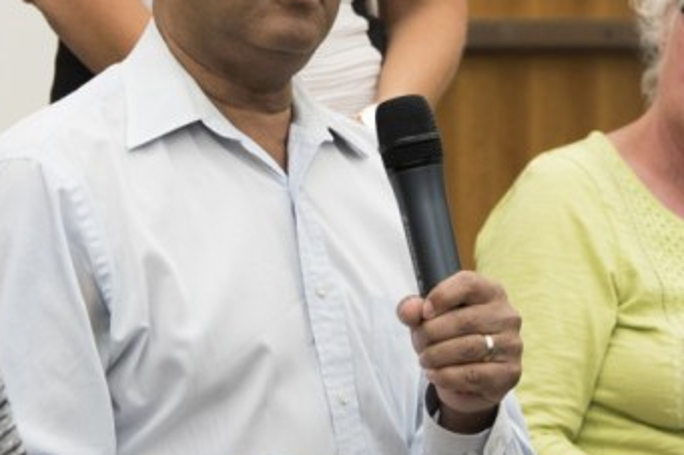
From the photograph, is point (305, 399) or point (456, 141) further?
point (456, 141)

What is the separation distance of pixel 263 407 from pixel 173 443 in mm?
110

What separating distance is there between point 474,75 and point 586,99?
48 centimetres

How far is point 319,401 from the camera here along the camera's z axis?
4286mm

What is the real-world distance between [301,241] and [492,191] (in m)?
5.04

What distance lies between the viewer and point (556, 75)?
9569 millimetres

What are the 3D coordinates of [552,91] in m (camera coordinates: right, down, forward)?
(0.48, -0.31, 9.58)

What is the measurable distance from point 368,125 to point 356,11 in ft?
1.39

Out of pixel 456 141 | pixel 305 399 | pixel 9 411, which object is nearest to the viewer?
pixel 9 411

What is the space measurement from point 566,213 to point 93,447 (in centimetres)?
140

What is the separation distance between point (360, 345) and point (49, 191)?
409 mm

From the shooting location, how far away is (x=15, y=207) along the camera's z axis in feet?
13.6

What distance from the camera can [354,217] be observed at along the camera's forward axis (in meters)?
4.50

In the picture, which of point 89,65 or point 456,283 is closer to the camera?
point 456,283

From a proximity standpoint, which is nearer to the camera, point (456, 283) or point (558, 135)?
point (456, 283)

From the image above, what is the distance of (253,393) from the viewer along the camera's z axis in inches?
166

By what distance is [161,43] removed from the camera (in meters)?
4.46

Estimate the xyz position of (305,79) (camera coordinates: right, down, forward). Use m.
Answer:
(-0.04, -0.18, 5.10)

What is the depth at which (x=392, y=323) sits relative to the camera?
4439 millimetres

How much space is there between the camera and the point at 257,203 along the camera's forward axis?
4.39m

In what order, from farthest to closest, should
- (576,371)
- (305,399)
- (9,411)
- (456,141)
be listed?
(456,141)
(576,371)
(305,399)
(9,411)

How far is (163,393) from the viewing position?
4.17 m

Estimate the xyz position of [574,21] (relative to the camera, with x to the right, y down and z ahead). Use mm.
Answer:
(528, -469, 9477)
